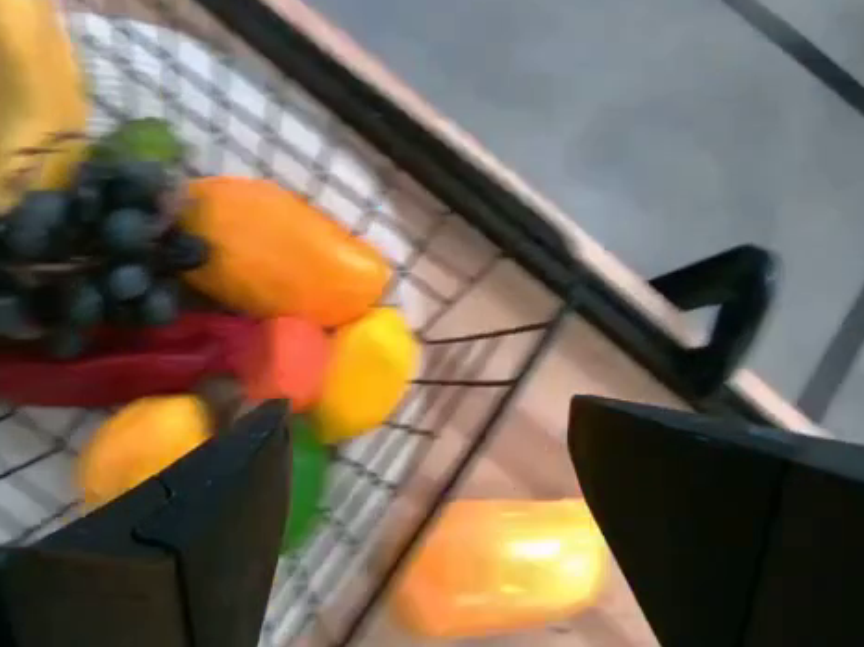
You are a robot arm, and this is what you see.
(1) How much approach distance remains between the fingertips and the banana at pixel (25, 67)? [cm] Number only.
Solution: 17.6
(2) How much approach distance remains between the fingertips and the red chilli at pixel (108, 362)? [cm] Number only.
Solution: 14.5
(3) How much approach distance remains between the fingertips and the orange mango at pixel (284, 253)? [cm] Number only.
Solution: 16.9
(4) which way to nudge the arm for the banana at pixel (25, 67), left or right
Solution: left
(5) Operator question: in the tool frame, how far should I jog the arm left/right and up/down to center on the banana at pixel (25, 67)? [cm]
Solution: 16.0 to the left, then 6.7 up
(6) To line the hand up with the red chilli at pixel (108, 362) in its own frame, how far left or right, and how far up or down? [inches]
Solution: 5.1 to the left, then 2.2 down
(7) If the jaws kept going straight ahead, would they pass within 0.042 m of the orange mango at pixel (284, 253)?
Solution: no
